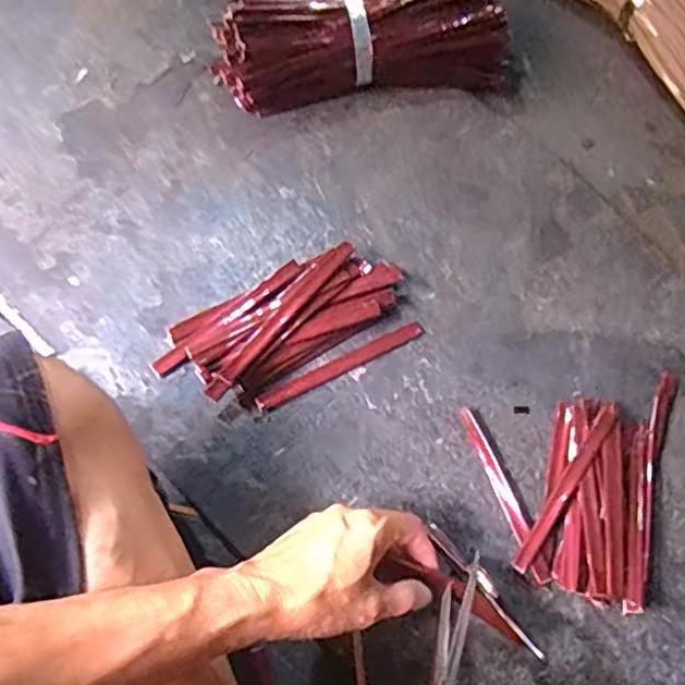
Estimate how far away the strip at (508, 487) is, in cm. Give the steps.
Opposite edges: (467, 407), (547, 582)
Actual span ≈ 15.0 cm
Span in the image = √((547 - 467)² + (582 - 407)²) = 192 px
Focal length ≈ 700 px
Depth = focal length × actual span / span in the image = 700 × 15.0 / 192 = 54.7 cm
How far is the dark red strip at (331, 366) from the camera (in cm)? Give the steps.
Opposite edges: (256, 408), (421, 327)
Actual span ≈ 14.9 cm
Span in the image = √((421 - 256)² + (408 - 327)²) = 184 px
Depth = focal length × actual span / span in the image = 700 × 14.9 / 184 = 56.7 cm
